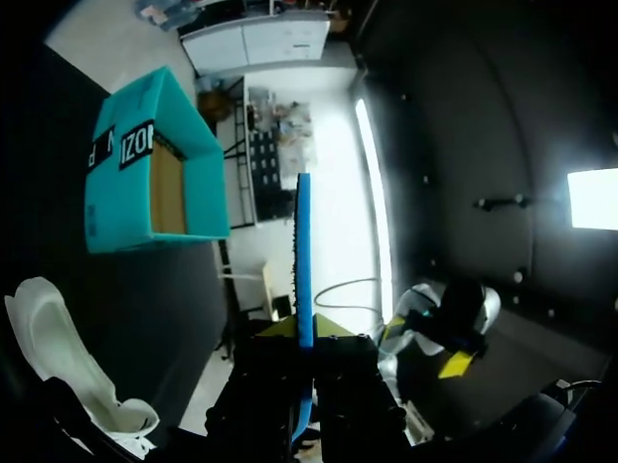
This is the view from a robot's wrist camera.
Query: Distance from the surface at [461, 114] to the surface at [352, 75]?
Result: Around 1.89 m.
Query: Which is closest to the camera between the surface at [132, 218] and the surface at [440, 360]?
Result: Looks like the surface at [132, 218].
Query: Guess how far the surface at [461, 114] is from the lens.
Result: I'd say 1.77 m.
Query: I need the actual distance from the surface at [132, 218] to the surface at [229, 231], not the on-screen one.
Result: Best guess: 0.40 m.
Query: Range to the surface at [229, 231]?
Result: Roughly 0.59 m from the viewpoint.
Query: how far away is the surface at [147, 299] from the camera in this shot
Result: Somewhere near 0.33 m.
